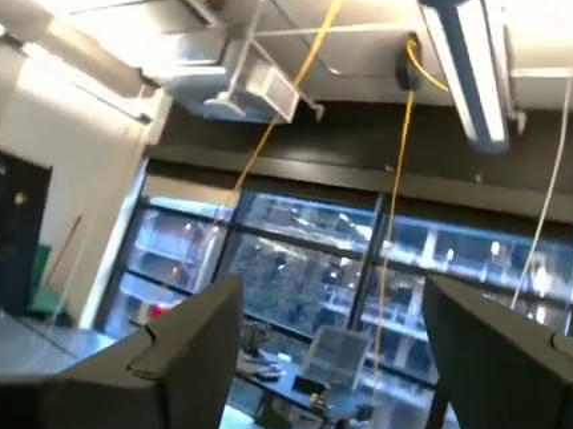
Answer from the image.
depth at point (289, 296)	418 cm
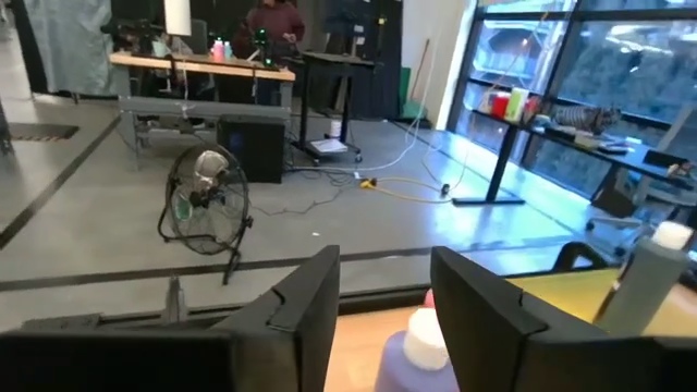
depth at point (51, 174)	245 cm
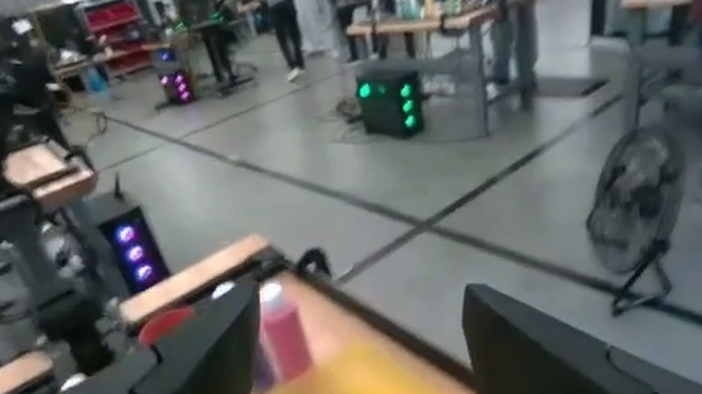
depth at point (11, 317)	211 cm
